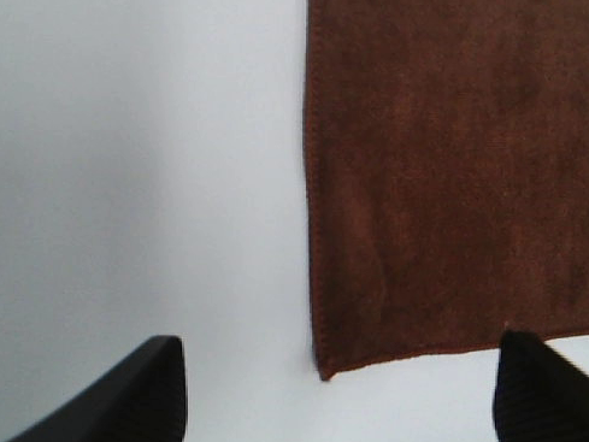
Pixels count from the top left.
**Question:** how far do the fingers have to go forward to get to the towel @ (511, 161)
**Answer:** Roughly 5.4 in.

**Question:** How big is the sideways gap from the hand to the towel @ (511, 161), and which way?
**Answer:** For the towel @ (511, 161): 2.9 in to the right.

